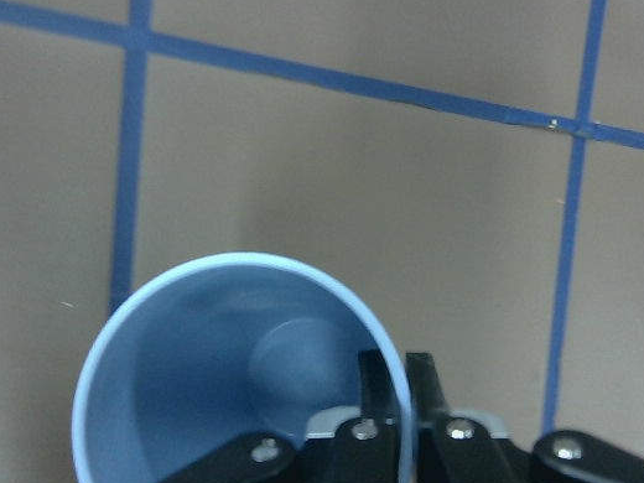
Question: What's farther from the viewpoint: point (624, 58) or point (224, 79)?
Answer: Point (624, 58).

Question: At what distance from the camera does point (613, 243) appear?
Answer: About 0.335 meters.

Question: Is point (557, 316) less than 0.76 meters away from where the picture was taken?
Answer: Yes.

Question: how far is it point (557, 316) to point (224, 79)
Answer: About 0.224 meters.

